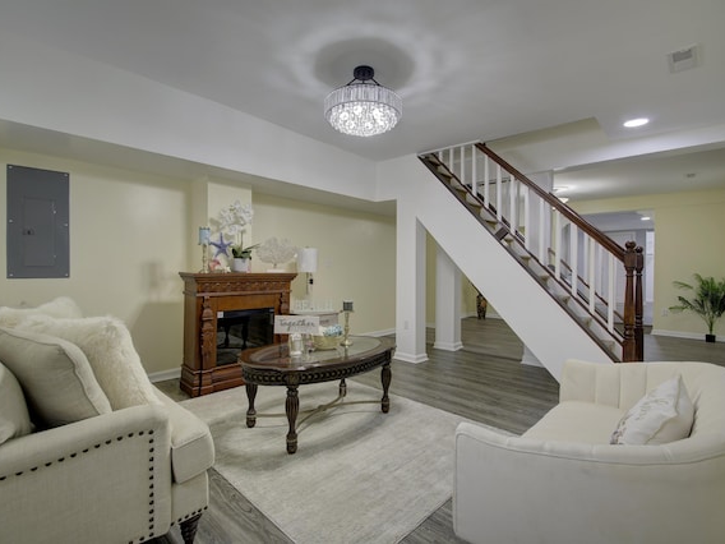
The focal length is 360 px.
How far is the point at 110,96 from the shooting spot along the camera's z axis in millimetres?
2782

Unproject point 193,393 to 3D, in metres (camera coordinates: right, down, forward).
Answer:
(-1.57, 1.13, 3.34)

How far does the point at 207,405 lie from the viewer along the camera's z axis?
3.11 metres

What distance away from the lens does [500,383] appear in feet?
12.6

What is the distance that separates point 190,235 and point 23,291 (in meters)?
1.49

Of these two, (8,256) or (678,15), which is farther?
(8,256)

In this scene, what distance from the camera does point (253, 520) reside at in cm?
171

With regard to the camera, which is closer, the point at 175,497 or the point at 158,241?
the point at 175,497

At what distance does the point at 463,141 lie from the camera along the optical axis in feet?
14.1

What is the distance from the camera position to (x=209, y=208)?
378 cm

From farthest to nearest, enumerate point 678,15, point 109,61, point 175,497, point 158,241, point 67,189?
1. point 158,241
2. point 67,189
3. point 109,61
4. point 678,15
5. point 175,497

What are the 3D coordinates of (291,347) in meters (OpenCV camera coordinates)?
(-0.53, 0.56, 2.70)

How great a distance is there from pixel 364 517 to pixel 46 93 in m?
3.38

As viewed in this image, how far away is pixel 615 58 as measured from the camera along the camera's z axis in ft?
8.44

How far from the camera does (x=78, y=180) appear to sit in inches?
128

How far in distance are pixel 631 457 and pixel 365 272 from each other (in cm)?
522

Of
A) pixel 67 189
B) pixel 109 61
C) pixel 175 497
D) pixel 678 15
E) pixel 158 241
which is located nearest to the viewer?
pixel 175 497

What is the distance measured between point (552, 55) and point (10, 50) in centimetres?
365

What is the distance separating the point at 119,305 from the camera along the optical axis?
3512mm

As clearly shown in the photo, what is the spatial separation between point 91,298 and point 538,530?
3829mm

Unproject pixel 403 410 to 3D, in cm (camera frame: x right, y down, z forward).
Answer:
(34, 115, 303)

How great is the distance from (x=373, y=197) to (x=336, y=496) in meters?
3.92

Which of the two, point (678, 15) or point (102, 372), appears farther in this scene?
point (678, 15)
